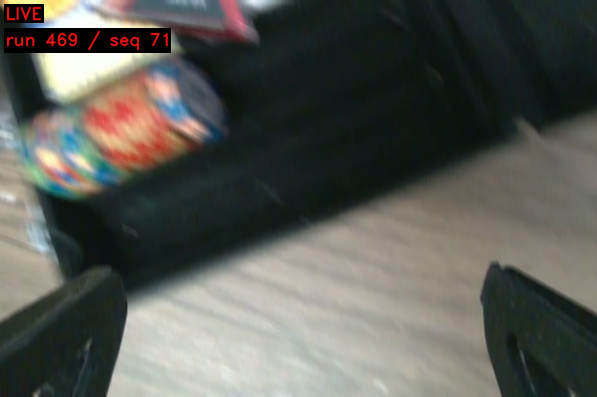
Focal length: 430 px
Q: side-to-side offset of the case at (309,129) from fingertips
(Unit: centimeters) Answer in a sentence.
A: I'd say 0.3cm to the right.
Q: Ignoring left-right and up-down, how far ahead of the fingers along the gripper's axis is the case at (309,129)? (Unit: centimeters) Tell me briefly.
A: Around 11.4cm forward.
